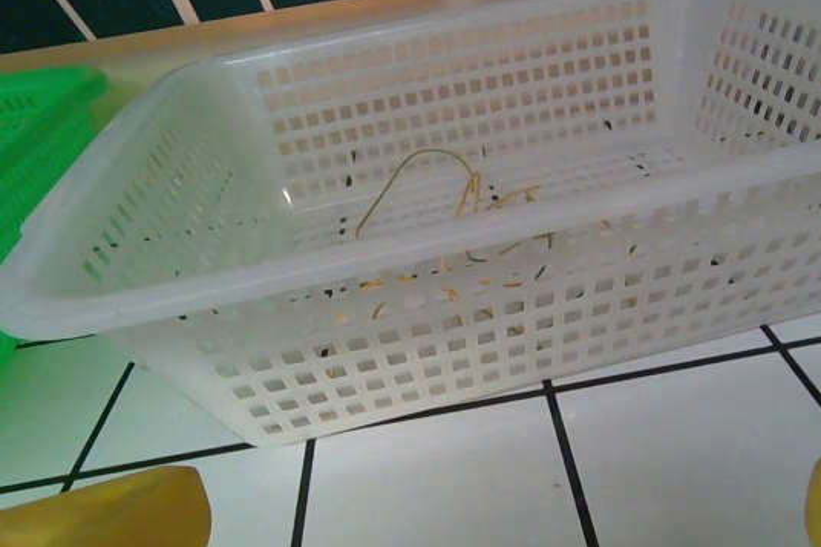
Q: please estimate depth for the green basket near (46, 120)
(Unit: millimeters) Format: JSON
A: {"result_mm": 343}
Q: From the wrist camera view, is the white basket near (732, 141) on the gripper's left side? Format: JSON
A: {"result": false}
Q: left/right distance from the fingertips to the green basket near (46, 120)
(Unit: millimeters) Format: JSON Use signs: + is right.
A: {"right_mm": -257}
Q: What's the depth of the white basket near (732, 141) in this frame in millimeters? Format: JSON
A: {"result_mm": 371}
